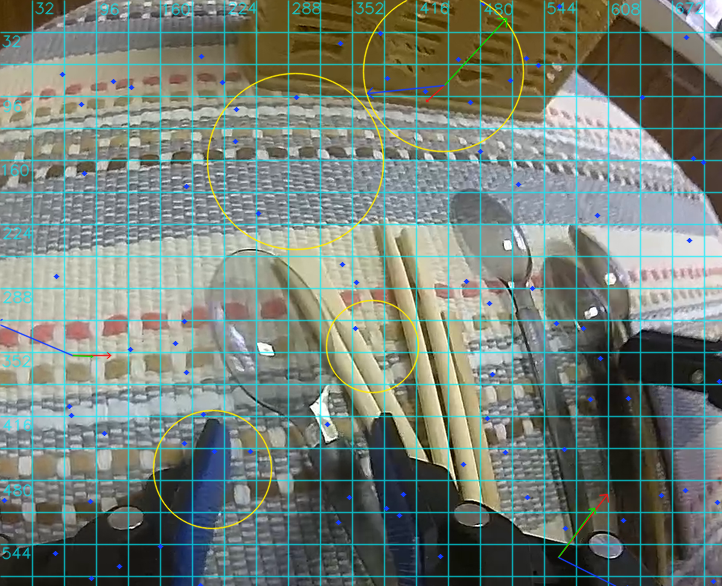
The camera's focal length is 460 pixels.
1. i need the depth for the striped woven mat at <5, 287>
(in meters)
Close to 0.121 metres.
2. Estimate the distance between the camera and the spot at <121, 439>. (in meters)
Close to 0.115 metres.
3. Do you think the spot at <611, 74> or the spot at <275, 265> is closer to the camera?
The spot at <275, 265> is closer.
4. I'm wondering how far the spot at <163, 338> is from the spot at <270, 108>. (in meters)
I get 0.119 metres.
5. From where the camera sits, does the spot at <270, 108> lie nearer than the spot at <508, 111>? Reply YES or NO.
YES
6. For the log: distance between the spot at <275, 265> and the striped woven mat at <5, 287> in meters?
About 0.097 metres.
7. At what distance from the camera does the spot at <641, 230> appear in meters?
Close to 0.250 metres.
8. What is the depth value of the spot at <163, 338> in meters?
The camera is 0.133 metres from the spot at <163, 338>.
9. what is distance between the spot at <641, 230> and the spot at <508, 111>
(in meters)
That's roughly 0.111 metres.
